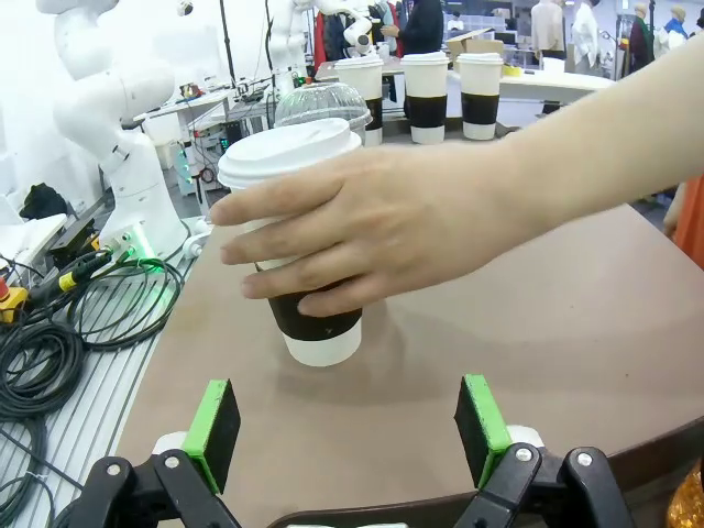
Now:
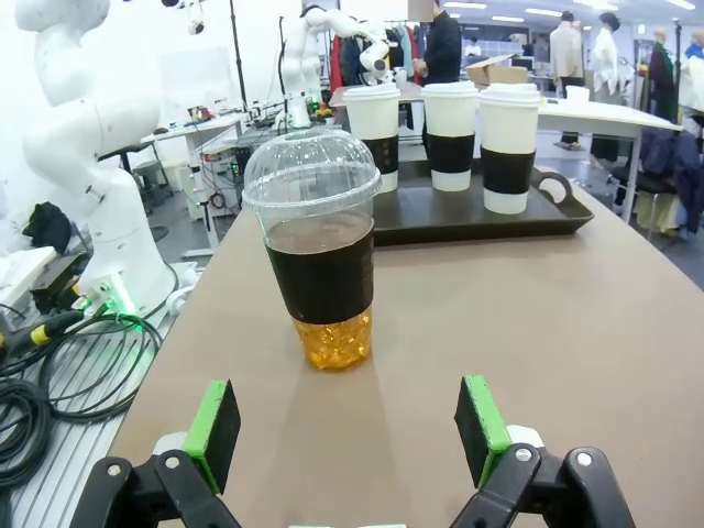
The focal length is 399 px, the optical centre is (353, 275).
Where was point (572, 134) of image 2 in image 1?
[552, 103]
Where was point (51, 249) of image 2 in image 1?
[63, 216]
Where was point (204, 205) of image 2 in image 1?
[195, 178]
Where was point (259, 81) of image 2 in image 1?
[244, 60]
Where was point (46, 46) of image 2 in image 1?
[66, 27]
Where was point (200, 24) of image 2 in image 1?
[189, 5]
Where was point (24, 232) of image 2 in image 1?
[21, 214]
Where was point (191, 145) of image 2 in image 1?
[183, 121]
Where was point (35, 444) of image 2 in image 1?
[69, 373]
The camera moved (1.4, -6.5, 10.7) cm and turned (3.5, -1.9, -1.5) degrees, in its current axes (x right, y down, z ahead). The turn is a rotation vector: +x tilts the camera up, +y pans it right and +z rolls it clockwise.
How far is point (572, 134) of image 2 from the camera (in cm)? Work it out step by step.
Same point in image 1: (552, 103)
Lens distortion: too large to triangulate
Depth by eye ~ 425.8 cm
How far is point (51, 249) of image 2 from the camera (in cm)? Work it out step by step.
Same point in image 1: (63, 216)
Lens distortion: too large to triangulate
Depth by eye ~ 84.4 cm
